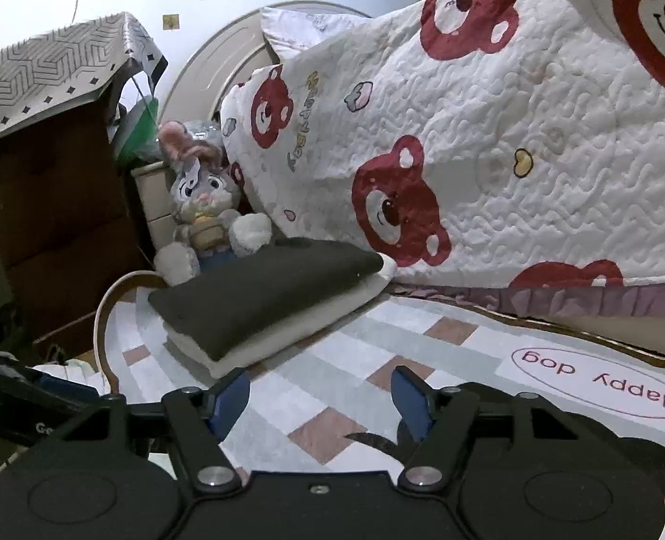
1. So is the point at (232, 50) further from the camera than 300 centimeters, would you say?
no
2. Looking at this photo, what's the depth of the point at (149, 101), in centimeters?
84.3 centimeters
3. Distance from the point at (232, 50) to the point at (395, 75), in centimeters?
102.9 centimeters
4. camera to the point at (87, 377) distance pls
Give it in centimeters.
48.2 centimeters
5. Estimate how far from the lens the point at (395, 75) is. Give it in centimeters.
55.6 centimeters
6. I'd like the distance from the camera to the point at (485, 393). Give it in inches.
14.6 inches
